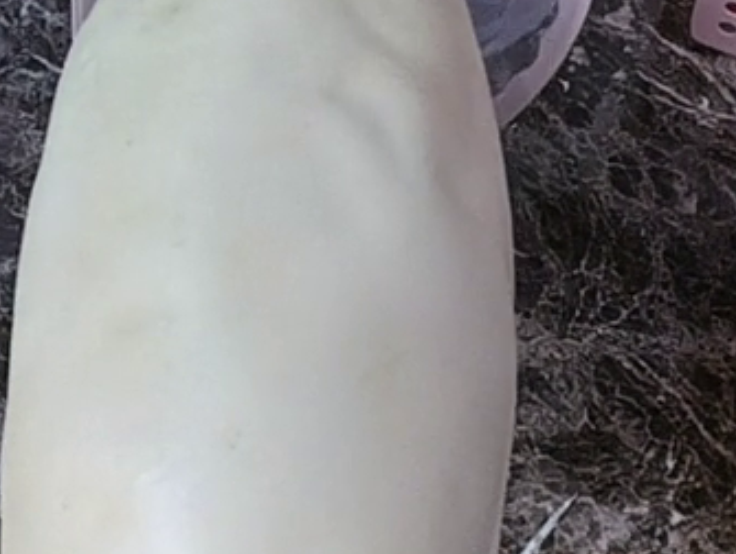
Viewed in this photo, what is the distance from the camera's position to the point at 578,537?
10.58 inches

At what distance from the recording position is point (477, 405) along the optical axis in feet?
0.240

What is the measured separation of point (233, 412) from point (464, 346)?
0.024 metres

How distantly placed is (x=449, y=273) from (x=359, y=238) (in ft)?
0.034

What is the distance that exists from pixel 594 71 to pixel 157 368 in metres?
0.292

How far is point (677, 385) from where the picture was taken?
0.276 metres

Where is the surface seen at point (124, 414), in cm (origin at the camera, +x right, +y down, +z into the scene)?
(-2.1, 1.2, 6.3)

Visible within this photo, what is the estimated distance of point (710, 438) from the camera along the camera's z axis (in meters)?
0.268

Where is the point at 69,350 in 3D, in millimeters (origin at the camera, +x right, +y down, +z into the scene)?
(-29, 7, 69)

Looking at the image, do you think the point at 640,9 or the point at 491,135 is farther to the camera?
the point at 640,9

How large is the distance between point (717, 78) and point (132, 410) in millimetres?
311

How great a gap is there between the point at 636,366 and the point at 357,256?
23.9cm

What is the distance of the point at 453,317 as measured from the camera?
7.3 centimetres

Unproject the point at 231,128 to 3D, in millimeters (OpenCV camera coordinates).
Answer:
(-13, -15, 73)

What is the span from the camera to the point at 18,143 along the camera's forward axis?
361 millimetres

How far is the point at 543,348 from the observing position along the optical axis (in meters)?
0.289

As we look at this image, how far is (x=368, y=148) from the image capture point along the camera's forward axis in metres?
0.075

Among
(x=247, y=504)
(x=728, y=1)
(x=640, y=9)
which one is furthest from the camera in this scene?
(x=640, y=9)

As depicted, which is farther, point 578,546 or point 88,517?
point 578,546

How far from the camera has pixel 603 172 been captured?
301 millimetres

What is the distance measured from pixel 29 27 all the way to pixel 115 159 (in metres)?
0.371

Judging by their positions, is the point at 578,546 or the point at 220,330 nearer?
the point at 220,330

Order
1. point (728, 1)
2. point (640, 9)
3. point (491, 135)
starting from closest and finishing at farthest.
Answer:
1. point (491, 135)
2. point (728, 1)
3. point (640, 9)
